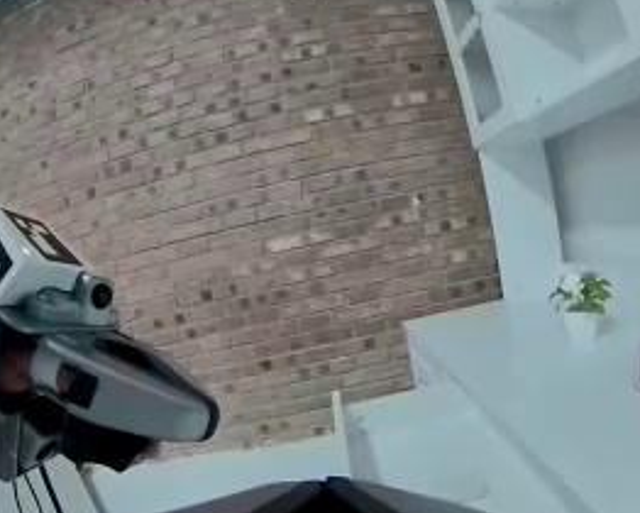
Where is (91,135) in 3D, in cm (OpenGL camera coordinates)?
(-85.4, 47.3, -126.4)

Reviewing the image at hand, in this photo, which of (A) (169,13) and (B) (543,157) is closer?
(B) (543,157)

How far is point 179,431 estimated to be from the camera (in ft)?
0.567

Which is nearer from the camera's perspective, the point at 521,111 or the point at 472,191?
the point at 521,111

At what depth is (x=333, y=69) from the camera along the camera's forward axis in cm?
126.3

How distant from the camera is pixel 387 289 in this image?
127.7 cm

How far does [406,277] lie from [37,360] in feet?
3.934

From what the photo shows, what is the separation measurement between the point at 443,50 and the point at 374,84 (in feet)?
0.983

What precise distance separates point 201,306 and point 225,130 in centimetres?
62.6

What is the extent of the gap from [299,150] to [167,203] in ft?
1.641

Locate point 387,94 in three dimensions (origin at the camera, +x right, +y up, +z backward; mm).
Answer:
(233, 578, -1264)

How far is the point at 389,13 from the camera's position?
4.131 feet

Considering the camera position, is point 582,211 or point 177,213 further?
point 177,213

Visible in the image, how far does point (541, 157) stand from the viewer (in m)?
1.127

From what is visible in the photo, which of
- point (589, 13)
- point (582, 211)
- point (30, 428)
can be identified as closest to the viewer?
point (30, 428)

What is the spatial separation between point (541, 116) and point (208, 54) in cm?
110.5

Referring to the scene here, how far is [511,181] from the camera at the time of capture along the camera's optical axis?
3.700 ft

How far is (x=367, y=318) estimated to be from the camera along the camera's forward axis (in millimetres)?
1279

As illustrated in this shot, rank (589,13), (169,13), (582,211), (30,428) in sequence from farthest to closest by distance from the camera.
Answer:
(169,13), (582,211), (589,13), (30,428)

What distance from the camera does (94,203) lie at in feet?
4.163

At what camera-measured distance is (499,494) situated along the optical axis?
45.9 cm

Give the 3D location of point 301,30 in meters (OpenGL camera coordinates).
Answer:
(-0.068, 0.821, -1.260)

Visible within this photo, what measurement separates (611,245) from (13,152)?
2185 millimetres
